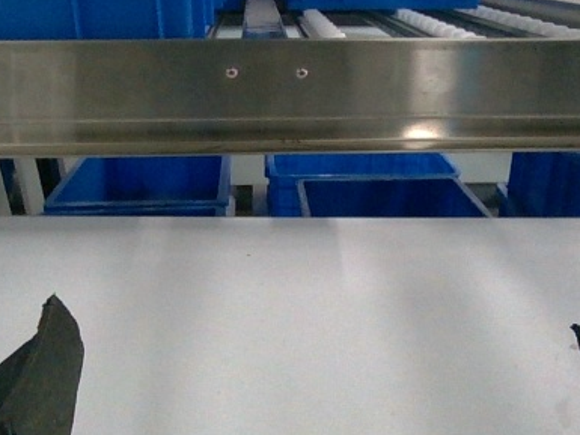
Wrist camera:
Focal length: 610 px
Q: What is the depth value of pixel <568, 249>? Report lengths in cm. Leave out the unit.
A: 57.1
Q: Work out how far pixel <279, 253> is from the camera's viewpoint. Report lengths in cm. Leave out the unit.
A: 55.2
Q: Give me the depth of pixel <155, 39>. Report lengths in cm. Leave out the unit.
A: 47.9
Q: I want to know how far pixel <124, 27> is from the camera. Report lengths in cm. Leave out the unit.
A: 48.5
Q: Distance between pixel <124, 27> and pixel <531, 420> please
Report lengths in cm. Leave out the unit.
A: 41.5
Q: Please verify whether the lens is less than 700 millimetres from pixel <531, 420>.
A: yes
